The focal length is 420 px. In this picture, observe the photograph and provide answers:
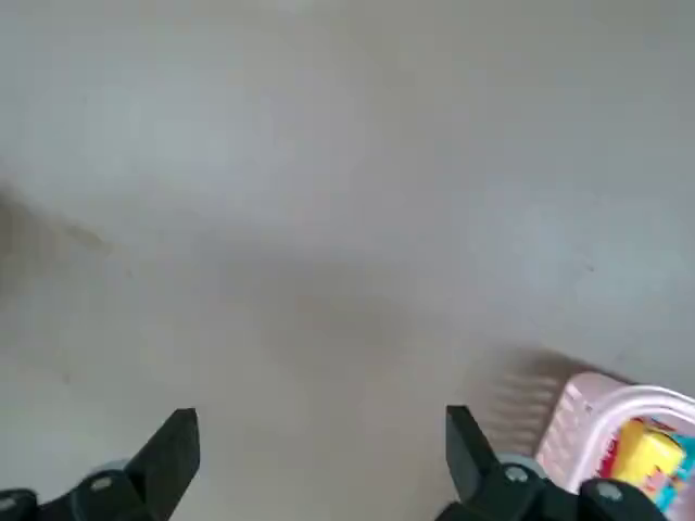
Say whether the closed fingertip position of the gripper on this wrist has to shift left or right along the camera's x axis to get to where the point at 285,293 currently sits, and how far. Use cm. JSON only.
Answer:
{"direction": "left", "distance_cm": 7.2}

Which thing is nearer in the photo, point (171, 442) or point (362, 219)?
point (171, 442)

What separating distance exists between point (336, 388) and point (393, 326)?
10.7cm

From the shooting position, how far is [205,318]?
556mm

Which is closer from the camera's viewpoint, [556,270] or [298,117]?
[556,270]

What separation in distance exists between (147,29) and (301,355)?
1.587 feet

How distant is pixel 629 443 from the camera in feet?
1.24

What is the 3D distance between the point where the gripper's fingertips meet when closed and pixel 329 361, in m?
0.37

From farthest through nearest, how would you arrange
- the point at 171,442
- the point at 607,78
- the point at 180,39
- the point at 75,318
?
1. the point at 75,318
2. the point at 180,39
3. the point at 607,78
4. the point at 171,442

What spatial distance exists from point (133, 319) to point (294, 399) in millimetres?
254

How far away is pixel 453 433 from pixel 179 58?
59.6 cm

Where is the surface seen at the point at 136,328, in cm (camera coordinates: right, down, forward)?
(-29.4, 9.1, 57.9)

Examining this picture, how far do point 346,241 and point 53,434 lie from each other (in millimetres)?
524

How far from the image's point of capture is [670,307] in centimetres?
44.0

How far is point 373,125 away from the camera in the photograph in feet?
1.65

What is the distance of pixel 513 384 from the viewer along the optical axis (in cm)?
47.5

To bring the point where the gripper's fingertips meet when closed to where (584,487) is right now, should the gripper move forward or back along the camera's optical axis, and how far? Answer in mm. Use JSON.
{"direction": "back", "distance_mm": 63}

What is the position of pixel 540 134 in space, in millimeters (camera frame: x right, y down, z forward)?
(212, -142, 463)

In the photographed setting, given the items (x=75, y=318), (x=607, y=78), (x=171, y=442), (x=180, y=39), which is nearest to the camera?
(x=171, y=442)

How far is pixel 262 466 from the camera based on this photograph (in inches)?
21.40

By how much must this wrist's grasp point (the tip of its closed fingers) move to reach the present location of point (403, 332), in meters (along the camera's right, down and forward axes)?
(0.073, 0.029, 0.345)

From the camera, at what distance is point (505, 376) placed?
0.48 meters

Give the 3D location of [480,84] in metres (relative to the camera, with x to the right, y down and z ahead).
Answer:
(0.149, -0.203, 0.475)

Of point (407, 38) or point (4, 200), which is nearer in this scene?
point (407, 38)

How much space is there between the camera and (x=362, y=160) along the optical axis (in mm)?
506

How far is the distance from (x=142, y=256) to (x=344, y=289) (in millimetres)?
287

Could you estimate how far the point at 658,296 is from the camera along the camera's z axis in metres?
0.44
